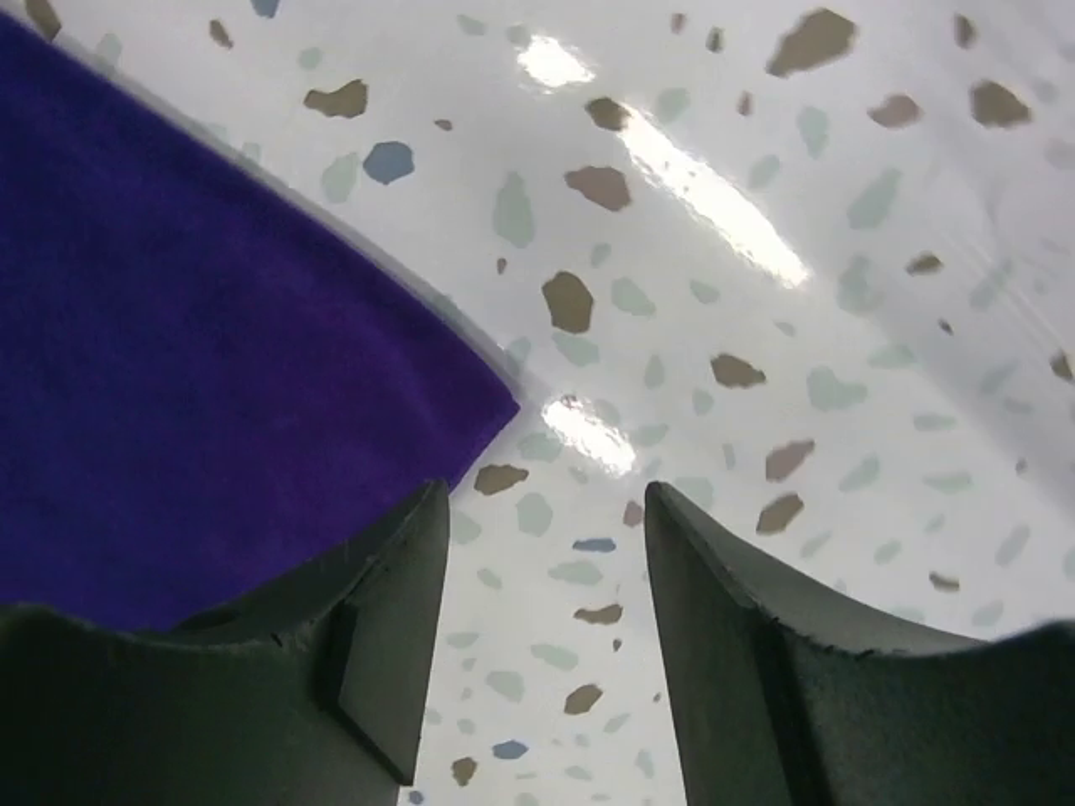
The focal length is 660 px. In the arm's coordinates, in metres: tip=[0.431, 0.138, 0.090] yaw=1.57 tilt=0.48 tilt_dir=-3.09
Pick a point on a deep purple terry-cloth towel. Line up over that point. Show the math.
Deep purple terry-cloth towel: pixel (225, 393)
Where the gripper would land: (553, 368)
Offset right in the image ~ -0.114 m
Offset up in the image ~ -0.008 m
Image right, in the arm's axes = (cos(yaw), sin(yaw)) = (cos(1.57), sin(1.57)) = (0.001, 1.000)
Image up, in the arm's axes = (-sin(yaw), cos(yaw)) = (-1.000, 0.001)
Move = offset right * image right + offset up * image up = -0.114 * (0.001, 1.000) + (-0.008) * (-1.000, 0.001) = (0.008, -0.114) m
Target = tip + move = (0.431, 0.138) + (0.008, -0.114) = (0.439, 0.024) m
Length of the move = sqrt(0.008**2 + (-0.114)**2) = 0.114 m
Already lined up (within 0.02 m)? 0.114 >= 0.02, so no
